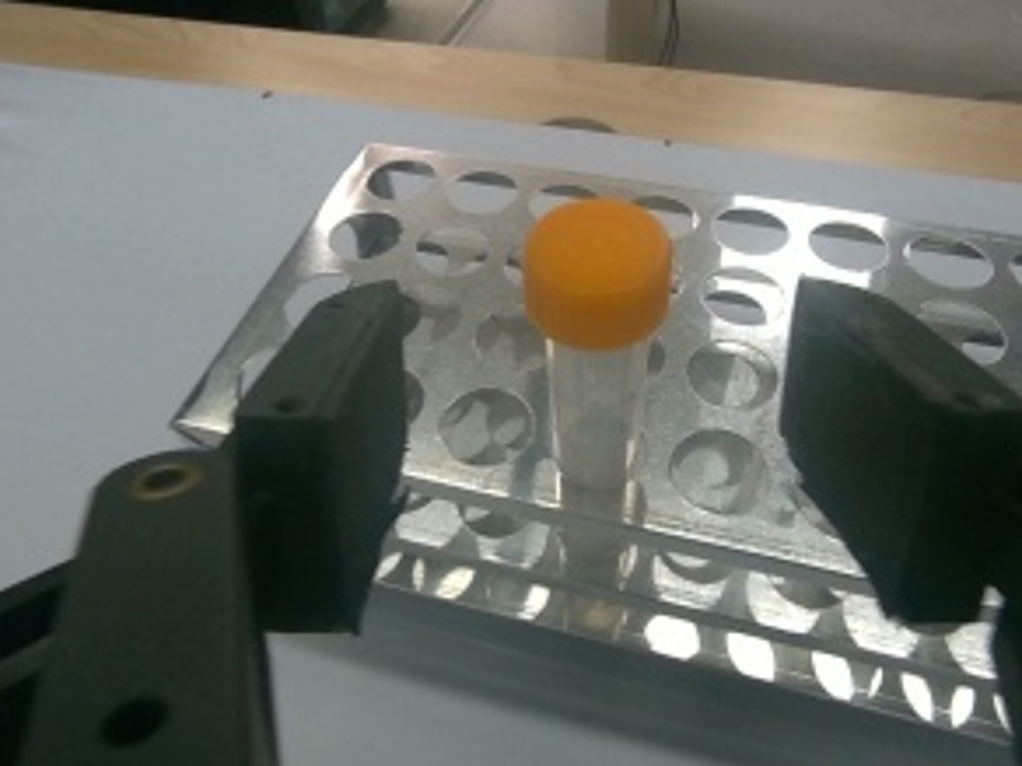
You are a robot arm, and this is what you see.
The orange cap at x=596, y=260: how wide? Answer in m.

0.019 meters

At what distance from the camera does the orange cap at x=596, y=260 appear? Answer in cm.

10.2 centimeters

